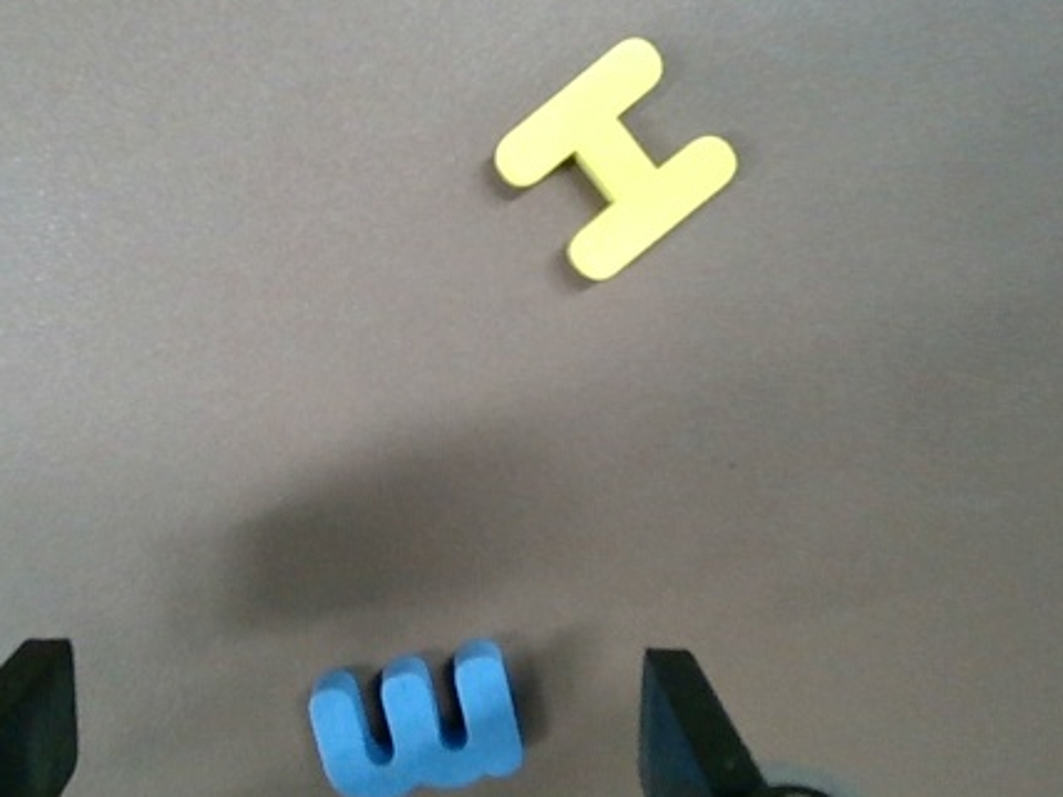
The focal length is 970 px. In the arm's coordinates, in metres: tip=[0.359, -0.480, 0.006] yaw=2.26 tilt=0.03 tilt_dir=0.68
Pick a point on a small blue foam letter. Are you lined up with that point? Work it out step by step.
Small blue foam letter: pixel (430, 756)
Going straight down, the gripper lands at: (364, 657)
Gap right in the image ~ 0.013 m
Gap up in the image ~ -0.016 m
Image right, in the arm's axes = (cos(yaw), sin(yaw)) = (cos(2.26), sin(2.26)) = (-0.636, 0.772)
Image up, in the arm's axes = (-sin(yaw), cos(yaw)) = (-0.772, -0.636)
Move = gap right * image right + gap up * image up = 0.013 * (-0.636, 0.772) + (-0.016) * (-0.772, -0.636) = (0.004, 0.020) m
New position = tip + move = (0.359, -0.480) + (0.004, 0.020) = (0.363, -0.460) m
Length of the move = sqrt(0.004**2 + 0.020**2) = 0.02040 m
Lined up (within 0.02 m)? 0.02040 >= 0.02, so no
